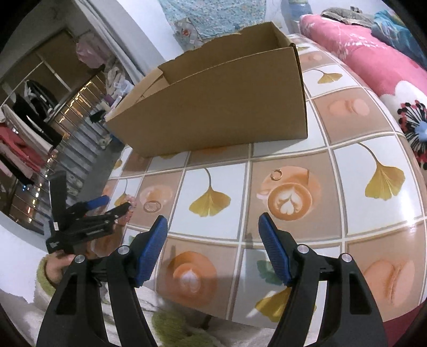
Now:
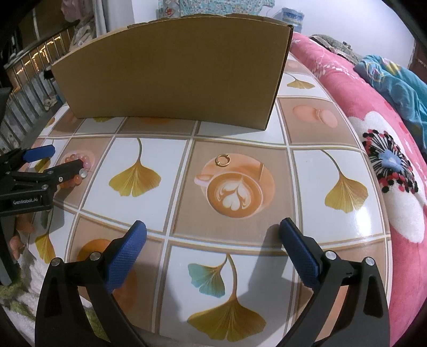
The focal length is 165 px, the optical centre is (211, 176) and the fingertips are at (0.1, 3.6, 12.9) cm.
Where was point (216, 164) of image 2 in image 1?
[272, 179]
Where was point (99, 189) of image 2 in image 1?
[182, 215]
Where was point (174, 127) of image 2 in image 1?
[232, 153]
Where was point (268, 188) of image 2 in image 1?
[315, 191]
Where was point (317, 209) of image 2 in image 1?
[358, 201]
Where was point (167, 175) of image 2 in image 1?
[235, 195]
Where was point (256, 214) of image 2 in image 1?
[308, 215]
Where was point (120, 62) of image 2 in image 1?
[169, 113]
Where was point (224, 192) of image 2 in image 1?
[280, 201]
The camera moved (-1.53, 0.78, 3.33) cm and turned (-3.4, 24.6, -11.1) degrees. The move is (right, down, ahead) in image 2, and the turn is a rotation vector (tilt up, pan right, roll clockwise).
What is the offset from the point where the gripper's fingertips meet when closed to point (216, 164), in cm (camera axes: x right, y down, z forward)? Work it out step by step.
In image 1: (272, 179)
Lens distortion: too large to triangulate
Depth by eye ~ 14.4 cm
Right of the camera = (x - centre x) * depth / focal length = (216 - 211) * 14.4 / 165 = 0.4 cm
Down from the camera = (y - centre y) * depth / focal length = (164 - 176) * 14.4 / 165 = -1.0 cm
From the fingertips = (right, down, depth) - fingertips = (0.4, -1.0, 14.4) - (0.1, 3.6, 12.9) = (0.3, -4.6, 1.5) cm
If I closed now, would that point be between the fingertips? no
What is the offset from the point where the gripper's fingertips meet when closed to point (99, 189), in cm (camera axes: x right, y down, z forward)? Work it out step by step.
In image 1: (182, 215)
Lens distortion: too large to triangulate
Depth by eye ~ 13.2 cm
Right of the camera ~ -10.8 cm
Down from the camera ~ 1.3 cm
From the fingertips = (right, down, depth) - fingertips = (-10.8, 1.3, 13.2) - (0.1, 3.6, 12.9) = (-10.9, -2.3, 0.3) cm
If I closed now, would that point be between the fingertips? no
